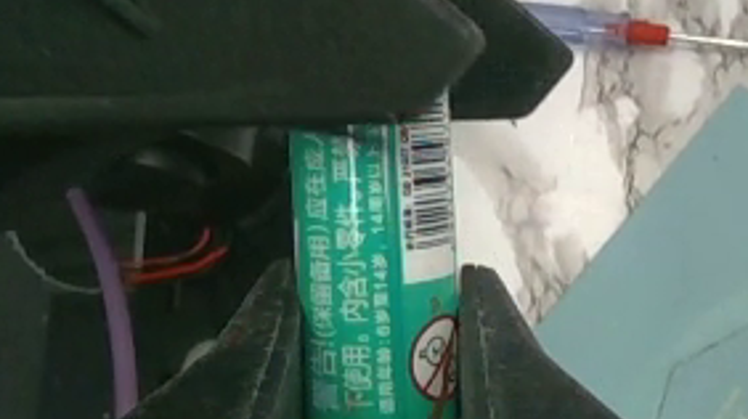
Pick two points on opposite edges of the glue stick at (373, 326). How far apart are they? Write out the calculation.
True size ≈ 1.7 cm
Opposite edges: (306, 331), (455, 322)
Apparent size = √((455 − 306)² + (331 − 322)²) = 149 px
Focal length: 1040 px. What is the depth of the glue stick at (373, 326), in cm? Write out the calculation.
Distance from the camera = focal length × true size / apparent size = 1040 × 1.7 / 149 = 11.9 cm
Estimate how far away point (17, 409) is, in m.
0.43
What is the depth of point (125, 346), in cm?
39.4
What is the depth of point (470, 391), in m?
0.11
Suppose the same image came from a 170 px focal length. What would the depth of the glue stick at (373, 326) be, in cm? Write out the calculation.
Distance from the camera = focal length × true size / apparent size = 170 × 1.7 / 149 = 1.9 cm
